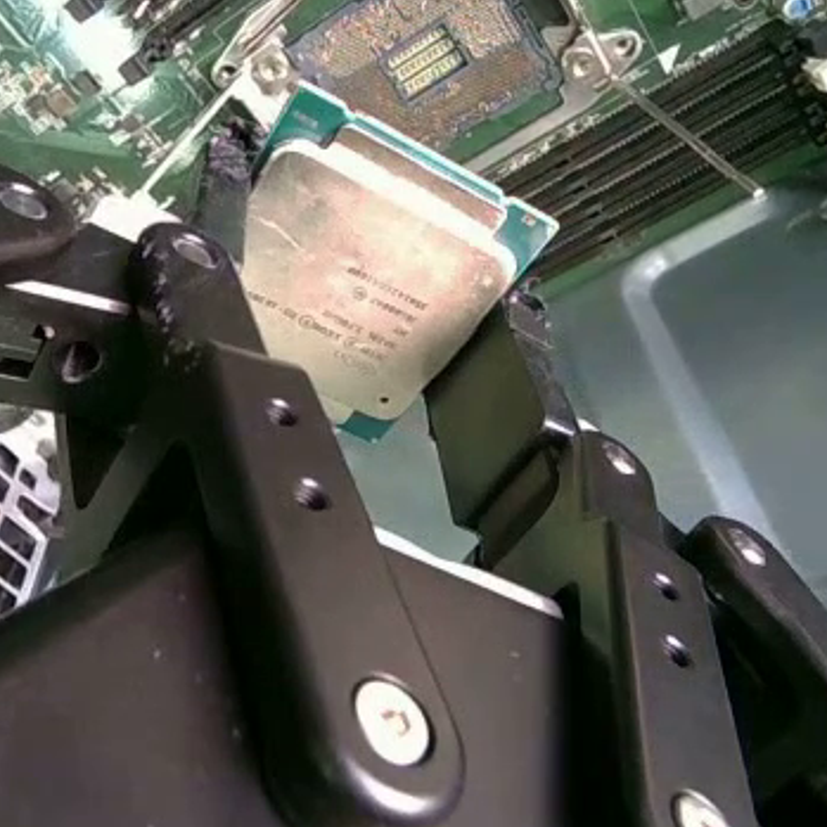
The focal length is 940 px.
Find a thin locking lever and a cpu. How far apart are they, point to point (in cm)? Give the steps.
Thin locking lever: pixel (678, 136), depth ≈ 26.8 cm
Cpu: pixel (382, 283), depth ≈ 14.6 cm
Difference in the image plane ≈ 10.7 cm
Depth difference = 26.8 - 14.6 = 12.2 cm
Straight-line distance = sqrt(difference in the image plane^2 + depth difference^2) = sqrt(10.7^2 + 12.2^2) = 16.2 cm
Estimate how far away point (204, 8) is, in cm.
25.1
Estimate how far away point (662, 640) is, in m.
0.087
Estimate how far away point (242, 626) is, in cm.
7.2
